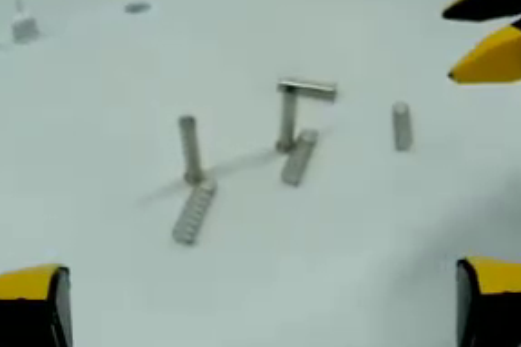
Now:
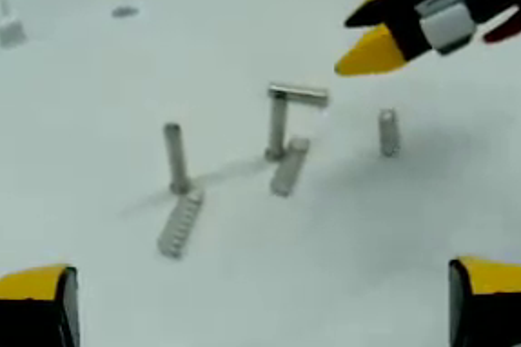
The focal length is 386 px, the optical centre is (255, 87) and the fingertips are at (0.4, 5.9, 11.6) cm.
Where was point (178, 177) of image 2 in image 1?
[192, 167]
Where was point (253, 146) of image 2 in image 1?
[264, 138]
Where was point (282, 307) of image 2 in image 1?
[292, 294]
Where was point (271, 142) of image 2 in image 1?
[281, 135]
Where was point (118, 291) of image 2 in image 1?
[130, 277]
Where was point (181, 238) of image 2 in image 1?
[195, 226]
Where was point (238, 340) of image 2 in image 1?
[249, 325]
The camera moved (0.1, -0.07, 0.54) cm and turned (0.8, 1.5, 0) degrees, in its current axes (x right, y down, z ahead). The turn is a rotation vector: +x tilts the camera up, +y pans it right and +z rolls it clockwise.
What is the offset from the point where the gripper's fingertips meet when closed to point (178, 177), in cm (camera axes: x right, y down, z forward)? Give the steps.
Match in image 1: (192, 167)
Lens distortion: small
Without the rotation = (192, 167) rotated by (-0.8, -1.5, 0) degrees = (181, 173)
Disparity in y = 173 − 177 = -4 px, too small to triangulate
Depth by eye ≈ 26.5 cm
Right of the camera ≈ -5.5 cm
Down from the camera ≈ 6.4 cm
From the fingertips = (right, down, depth) − fingertips = (-5.5, 6.4, 26.5) − (0.4, 5.9, 11.6) = (-5.9, 0.5, 14.9) cm
Between the fingers? no
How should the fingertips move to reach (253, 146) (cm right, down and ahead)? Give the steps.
Match in image 1: (264, 138)
Lens distortion: small
Without the rotation = (264, 138) rotated by (-0.8, -1.5, 0) degrees = (254, 143)
Disparity in y = 143 − 146 = -3 px, too small to triangulate
Depth by eye ≈ 31.9 cm
Right of the camera = (x − centre x) × depth ÷ focal length = (253 − 255) × 31.9 ÷ 386 = -0.2 cm
Down from the camera = (y − centre y) × depth ÷ focal length = (146 − 87) × 31.9 ÷ 386 = 4.9 cm
From the fingertips = (right, down, depth) − fingertips = (-0.2, 4.9, 31.9) − (0.4, 5.9, 11.6) = (-0.6, -1.0, 20.3) cm
Between the fingers? no
